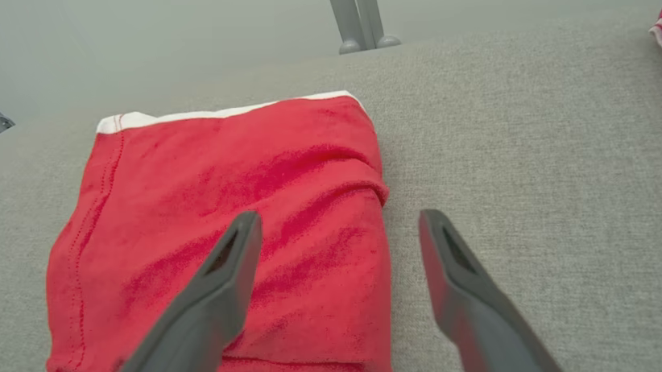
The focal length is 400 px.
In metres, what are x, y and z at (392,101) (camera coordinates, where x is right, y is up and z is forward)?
(0.046, 0.063, 0.298)

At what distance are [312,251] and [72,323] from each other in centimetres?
12.2

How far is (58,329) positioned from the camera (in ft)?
0.597

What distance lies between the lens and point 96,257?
19.2 centimetres

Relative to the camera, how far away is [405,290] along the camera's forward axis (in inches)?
7.38

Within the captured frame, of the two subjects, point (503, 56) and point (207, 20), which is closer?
point (503, 56)

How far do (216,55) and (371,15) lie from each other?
1.054ft

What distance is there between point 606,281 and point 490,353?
130 millimetres

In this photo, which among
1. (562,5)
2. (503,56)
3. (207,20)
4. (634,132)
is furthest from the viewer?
(207,20)

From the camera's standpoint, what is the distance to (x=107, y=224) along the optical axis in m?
0.205

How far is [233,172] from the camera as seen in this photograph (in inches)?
8.06

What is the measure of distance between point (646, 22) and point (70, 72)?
104.4 cm

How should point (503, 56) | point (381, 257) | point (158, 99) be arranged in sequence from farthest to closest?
point (158, 99), point (503, 56), point (381, 257)

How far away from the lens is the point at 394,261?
0.654 feet

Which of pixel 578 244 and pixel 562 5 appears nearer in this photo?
pixel 578 244

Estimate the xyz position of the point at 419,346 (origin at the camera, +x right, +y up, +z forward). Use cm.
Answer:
(3.8, -6.9, 16.9)

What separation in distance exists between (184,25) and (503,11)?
561 mm

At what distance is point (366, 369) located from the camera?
0.481 feet

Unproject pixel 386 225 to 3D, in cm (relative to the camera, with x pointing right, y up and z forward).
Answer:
(3.0, -2.2, 21.5)

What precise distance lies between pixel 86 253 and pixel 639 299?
24.8cm

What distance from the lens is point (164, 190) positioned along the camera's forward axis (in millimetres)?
209

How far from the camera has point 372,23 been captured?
662 millimetres
